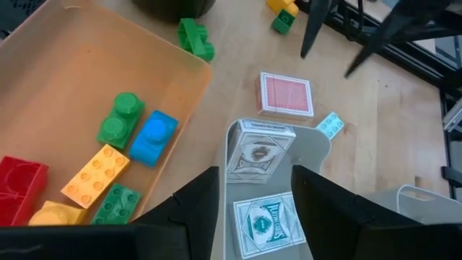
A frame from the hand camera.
(1) Measuring sideways from the green brick at (120, 119), which edge of the frame, left or right, could a ruler reach in the shortest distance?
A. right
B. left
Solution: B
(2) If a wipe transition reveals the image starting from the right edge, is the gripper revealed after or before the red brick at (18, 190)?
A. after
B. before
Solution: B
(3) Imagine showing someone this image flipped left-to-right; which object would they see farther left, the red brick at (18, 190) or the blue brick at (154, 135)?
A. the blue brick
B. the red brick
Solution: A
(4) If the robot collected items in top-down order as shown in the photo, which of the red brick at (18, 190) or the green brick at (120, 119) would be collected earlier?
A. the red brick
B. the green brick
Solution: B
(5) If objects were handed over in order from the top of the image to the bottom, which of the green brick at (120, 119) or the red brick at (18, 190) would be handed over first?
A. the green brick
B. the red brick
Solution: A
(6) In a per-half count of items, which half's total, right or left, does the blue brick at (154, 135) not add to?
A. left
B. right
Solution: B
